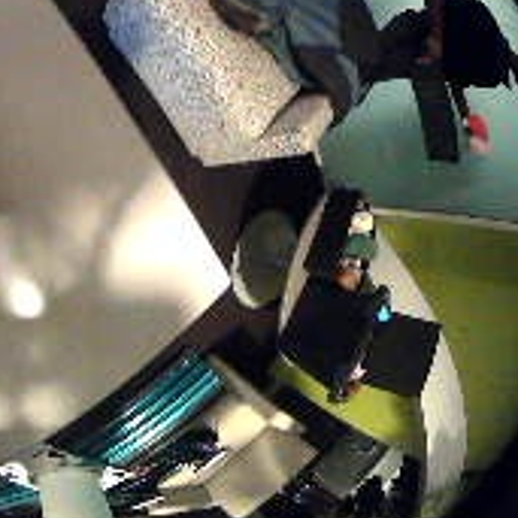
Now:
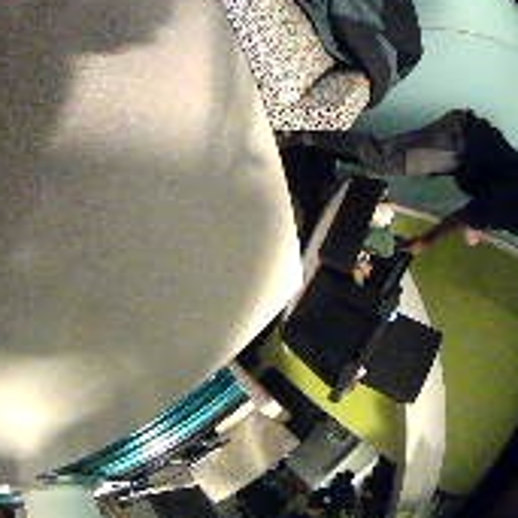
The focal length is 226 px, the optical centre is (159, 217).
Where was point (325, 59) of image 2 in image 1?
[288, 87]
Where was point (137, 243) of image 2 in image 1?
[105, 254]
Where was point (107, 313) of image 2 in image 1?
[93, 290]
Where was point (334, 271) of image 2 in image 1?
[322, 280]
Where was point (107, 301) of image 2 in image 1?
[93, 283]
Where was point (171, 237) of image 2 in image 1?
[121, 251]
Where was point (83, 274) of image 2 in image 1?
[81, 269]
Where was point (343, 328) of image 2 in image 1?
[335, 332]
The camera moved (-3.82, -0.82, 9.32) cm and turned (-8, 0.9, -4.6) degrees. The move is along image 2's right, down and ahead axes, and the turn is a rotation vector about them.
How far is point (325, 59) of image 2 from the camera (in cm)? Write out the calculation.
In image 1: (288, 87)
Lens distortion: too large to triangulate
Depth by eye ≈ 55.0 cm
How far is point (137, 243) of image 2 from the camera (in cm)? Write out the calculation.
In image 1: (105, 254)
Lens distortion: small
Without the rotation = (105, 254) rotated by (8, -0.9, 4.6) degrees = (100, 218)
Disparity in x = 100 - 137 = -37 px
Pixels from centre = 100 - 159 = -59 px
Depth = (focal length * move right - pixels from centre * move ahead) / disparity = (226 * (-3.82) - (-59) * 9.32) / (-37) = (-863.32 - (-549.88)) / (-37) = -313.44 / (-37) = 8.5 cm
